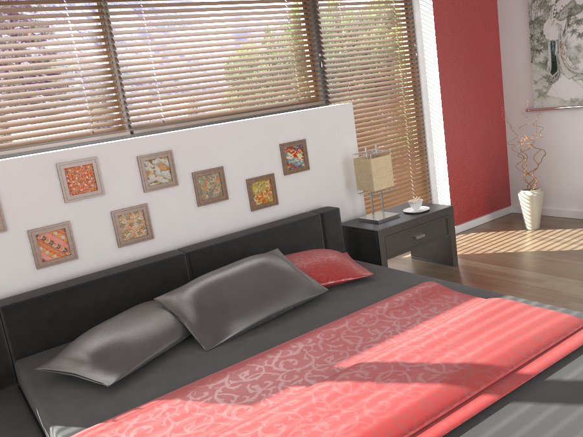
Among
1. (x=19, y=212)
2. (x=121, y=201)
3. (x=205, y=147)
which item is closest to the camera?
(x=19, y=212)

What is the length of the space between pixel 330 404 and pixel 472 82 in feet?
12.0

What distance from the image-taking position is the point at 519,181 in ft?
16.4

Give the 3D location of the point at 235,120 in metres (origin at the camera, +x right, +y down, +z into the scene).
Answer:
(-0.35, -0.61, 3.59)

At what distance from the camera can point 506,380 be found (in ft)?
5.86

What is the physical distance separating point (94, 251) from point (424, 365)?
1.85 m

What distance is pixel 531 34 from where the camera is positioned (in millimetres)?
4562

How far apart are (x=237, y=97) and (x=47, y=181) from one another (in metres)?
1.36

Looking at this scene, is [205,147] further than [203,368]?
Yes

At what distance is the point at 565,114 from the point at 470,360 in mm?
3339

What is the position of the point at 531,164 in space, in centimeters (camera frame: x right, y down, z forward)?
(206, -46, 486)

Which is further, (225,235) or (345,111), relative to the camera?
(345,111)

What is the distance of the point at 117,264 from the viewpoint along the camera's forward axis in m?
3.06

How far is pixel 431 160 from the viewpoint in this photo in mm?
4717

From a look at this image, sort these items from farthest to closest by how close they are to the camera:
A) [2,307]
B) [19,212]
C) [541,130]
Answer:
[541,130] → [19,212] → [2,307]

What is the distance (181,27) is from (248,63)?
491 mm

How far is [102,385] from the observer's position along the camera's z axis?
7.34 ft

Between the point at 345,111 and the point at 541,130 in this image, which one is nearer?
the point at 345,111

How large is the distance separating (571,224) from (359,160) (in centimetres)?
198

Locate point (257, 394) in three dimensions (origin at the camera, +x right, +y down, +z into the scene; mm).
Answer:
(-116, 596, 1925)

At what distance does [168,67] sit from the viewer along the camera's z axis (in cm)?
339

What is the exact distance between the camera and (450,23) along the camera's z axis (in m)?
4.47

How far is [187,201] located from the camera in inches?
128
